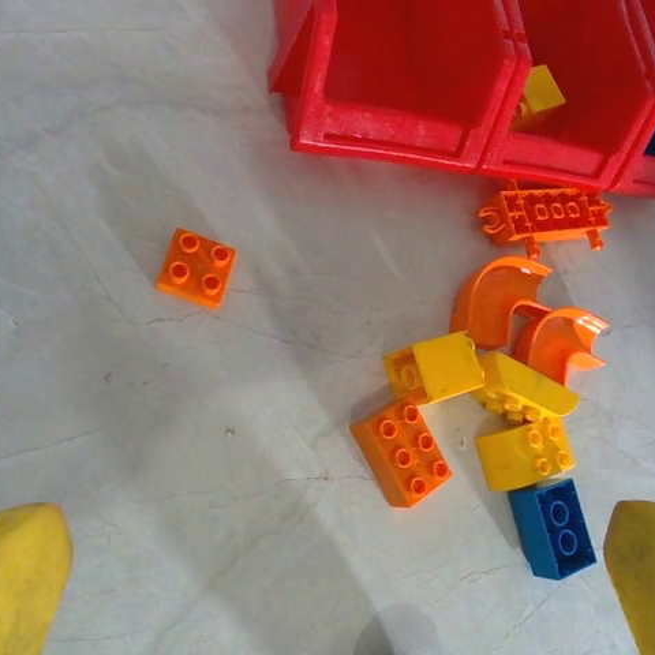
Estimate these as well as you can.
<question>Which side of the orange plate at pixel (x=545, y=217) would you tap to send it away from the middle of the picture, right or left?</question>
<answer>Left.</answer>
<question>From the camera's view, to which side is the lone orange brick at pixel (x=197, y=265) displaced from the gripper, right or left?</question>
<answer>Left.</answer>
<question>If x-coordinates increased from the right edge toward the left edge, would the blue brick at pixel (x=553, y=527) have a lower x-coordinate than the lone orange brick at pixel (x=197, y=265)?</question>
<answer>Yes.</answer>
